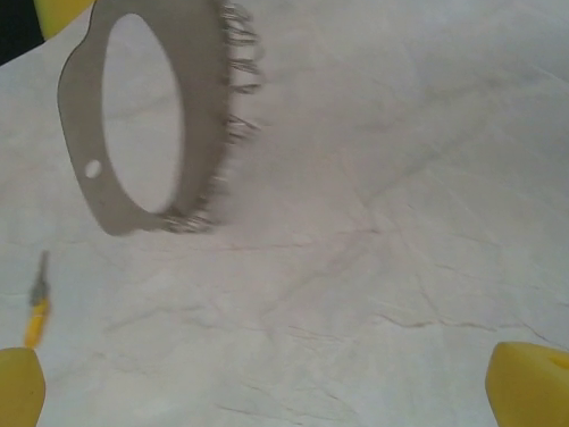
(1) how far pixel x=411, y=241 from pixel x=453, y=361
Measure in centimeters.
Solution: 6 cm
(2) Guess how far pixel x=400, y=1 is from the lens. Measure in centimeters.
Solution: 27 cm
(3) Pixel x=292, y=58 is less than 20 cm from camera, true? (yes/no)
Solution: No
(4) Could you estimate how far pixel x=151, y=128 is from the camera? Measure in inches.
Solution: 15 in
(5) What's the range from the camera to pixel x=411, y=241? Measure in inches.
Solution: 9 in
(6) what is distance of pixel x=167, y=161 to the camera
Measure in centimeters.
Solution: 35 cm
